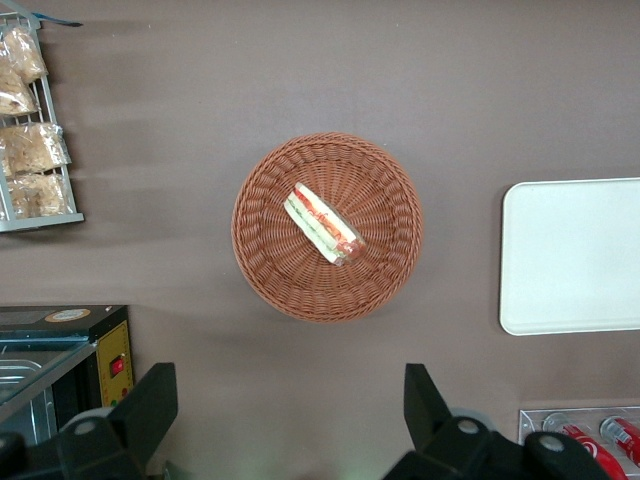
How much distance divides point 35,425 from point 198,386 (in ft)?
0.73

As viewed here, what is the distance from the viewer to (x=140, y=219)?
0.61 m

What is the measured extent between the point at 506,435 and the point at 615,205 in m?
0.46

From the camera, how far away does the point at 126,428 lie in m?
0.11

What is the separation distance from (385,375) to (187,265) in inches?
14.96

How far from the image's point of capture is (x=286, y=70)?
58.4cm

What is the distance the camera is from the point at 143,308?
0.64 metres

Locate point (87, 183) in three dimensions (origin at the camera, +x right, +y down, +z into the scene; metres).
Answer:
(-0.368, -0.097, 0.602)

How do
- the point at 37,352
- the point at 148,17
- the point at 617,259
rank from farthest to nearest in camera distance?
the point at 617,259 > the point at 148,17 > the point at 37,352

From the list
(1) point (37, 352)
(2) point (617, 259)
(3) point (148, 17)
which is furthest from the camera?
(2) point (617, 259)

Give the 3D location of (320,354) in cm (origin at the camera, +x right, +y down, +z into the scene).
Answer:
(-0.4, 18.4, 65.5)

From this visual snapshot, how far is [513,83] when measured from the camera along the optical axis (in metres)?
0.59

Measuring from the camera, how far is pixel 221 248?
0.63m

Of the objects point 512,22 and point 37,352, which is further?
point 512,22

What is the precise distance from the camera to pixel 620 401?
68.0 cm

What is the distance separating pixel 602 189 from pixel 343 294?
44.7 centimetres

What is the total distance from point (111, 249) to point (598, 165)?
790 millimetres

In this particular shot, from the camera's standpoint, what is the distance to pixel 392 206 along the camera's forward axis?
589 millimetres

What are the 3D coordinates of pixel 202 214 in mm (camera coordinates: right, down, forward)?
(-191, -49, 617)

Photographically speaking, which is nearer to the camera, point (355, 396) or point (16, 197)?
point (16, 197)

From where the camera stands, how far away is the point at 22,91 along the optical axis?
527 mm

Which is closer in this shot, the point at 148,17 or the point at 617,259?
the point at 148,17

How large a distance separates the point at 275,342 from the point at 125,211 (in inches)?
12.62
